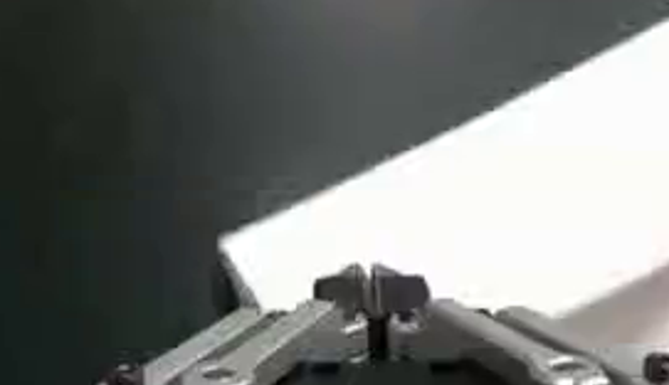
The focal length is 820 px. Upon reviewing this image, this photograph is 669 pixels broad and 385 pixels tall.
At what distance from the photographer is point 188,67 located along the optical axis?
427mm

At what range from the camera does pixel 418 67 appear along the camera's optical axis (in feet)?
1.291

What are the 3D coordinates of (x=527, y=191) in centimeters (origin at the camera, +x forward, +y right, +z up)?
(28.5, 6.7, 0.1)

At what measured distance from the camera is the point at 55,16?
0.483m

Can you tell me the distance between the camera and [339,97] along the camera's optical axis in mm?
389

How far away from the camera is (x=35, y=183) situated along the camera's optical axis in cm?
38.8

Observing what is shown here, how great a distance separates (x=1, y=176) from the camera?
0.397 meters

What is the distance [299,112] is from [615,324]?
0.179 metres

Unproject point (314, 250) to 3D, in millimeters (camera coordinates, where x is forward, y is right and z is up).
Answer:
(287, -7, -19)

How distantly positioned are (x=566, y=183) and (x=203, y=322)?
0.145 m

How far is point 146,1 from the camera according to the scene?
0.476 m

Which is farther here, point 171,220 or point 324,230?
point 171,220

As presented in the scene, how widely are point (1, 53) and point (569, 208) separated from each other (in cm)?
34.4

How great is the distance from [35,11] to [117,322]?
0.251 metres

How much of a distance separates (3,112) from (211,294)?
0.598 ft

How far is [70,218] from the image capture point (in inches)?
14.55

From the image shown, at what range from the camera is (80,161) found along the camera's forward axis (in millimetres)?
393

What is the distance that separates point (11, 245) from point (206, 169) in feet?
0.301

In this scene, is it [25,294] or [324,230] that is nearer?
[324,230]

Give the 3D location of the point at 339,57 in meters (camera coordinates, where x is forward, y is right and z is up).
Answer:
(0.409, 0.002, 0.069)
